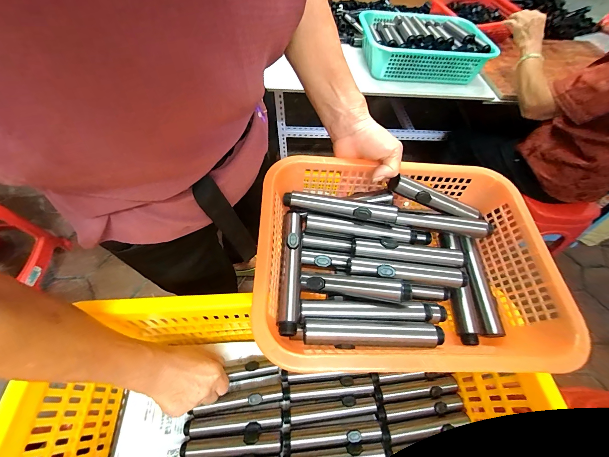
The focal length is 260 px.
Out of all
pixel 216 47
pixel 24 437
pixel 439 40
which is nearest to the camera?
pixel 216 47

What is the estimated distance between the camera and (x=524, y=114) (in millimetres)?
776

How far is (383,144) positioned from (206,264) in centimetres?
34.0

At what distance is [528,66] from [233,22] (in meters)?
0.991

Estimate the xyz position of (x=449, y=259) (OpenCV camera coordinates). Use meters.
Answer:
(0.186, 0.040, 0.337)

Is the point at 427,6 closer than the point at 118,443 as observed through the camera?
No

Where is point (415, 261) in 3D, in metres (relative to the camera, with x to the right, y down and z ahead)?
(0.141, 0.042, 0.334)

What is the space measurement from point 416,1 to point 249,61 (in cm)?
133.9

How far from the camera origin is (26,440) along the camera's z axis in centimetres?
27.3

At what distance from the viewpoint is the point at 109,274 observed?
1.116m

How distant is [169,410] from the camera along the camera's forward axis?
35.6 centimetres

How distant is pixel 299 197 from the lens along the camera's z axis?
0.357 meters

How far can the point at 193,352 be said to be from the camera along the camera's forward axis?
1.275ft

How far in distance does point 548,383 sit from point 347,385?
263 mm

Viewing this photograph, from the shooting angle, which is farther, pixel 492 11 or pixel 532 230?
pixel 492 11

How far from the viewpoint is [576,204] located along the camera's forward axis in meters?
0.786

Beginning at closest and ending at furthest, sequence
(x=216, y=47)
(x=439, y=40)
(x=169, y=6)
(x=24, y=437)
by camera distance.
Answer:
(x=169, y=6) < (x=216, y=47) < (x=24, y=437) < (x=439, y=40)

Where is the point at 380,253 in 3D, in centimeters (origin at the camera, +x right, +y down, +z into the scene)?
(9.7, 3.2, 33.6)

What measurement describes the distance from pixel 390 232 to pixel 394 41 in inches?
27.34

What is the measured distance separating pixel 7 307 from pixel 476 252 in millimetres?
509

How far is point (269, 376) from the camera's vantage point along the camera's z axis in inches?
17.75

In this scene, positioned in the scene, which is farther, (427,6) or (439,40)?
(427,6)

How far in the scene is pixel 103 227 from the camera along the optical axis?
0.307 meters
